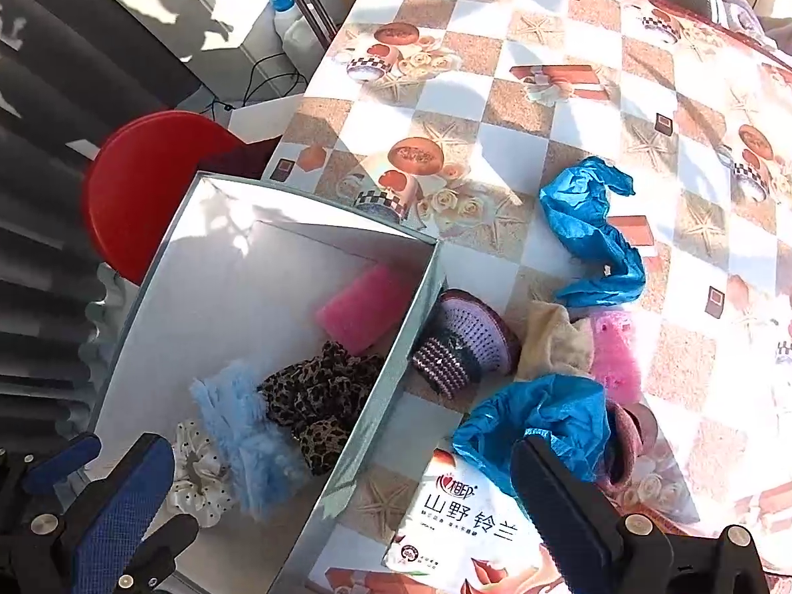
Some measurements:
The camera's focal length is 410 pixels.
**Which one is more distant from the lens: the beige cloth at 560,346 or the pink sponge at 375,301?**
The pink sponge

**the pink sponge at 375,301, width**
Around 46 mm

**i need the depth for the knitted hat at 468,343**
Around 266 mm

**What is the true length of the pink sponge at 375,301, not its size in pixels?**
Around 74 mm

